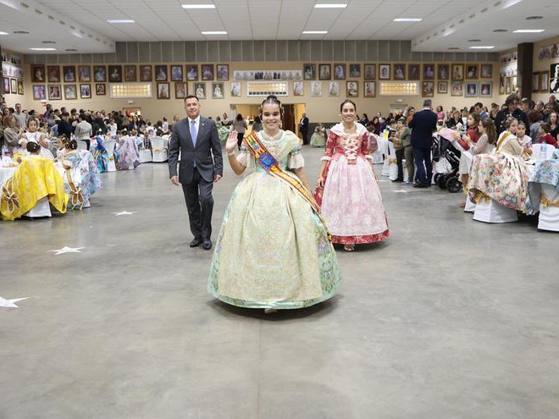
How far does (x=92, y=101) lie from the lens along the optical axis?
80.1 ft

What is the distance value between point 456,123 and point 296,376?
1392 centimetres

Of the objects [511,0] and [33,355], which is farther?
[511,0]

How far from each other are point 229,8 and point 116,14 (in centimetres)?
323

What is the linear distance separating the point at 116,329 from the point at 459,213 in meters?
5.52

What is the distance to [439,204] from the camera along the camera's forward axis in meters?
8.96

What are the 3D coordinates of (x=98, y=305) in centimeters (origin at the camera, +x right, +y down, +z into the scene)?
(-132, 70, 441)

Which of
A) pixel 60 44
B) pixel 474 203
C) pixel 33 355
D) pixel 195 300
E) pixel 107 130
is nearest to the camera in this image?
pixel 33 355

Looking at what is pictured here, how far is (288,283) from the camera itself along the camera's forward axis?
394cm

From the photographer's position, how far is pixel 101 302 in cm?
450

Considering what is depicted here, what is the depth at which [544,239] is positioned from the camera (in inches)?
251

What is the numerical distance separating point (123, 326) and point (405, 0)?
13198 millimetres

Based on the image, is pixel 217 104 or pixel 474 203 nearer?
pixel 474 203

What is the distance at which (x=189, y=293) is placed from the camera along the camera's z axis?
4.68 meters

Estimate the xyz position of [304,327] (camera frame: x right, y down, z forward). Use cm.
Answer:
(16, 76, 387)

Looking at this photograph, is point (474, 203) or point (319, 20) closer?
point (474, 203)

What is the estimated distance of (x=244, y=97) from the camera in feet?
80.1

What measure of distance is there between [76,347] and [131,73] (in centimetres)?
2200

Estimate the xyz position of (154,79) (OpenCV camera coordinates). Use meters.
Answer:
(-5.00, -5.23, 24.24)

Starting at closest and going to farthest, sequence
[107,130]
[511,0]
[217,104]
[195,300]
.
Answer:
[195,300] → [511,0] → [107,130] → [217,104]

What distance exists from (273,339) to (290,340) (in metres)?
0.10

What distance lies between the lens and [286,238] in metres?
3.92

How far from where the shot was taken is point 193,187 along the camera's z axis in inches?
241
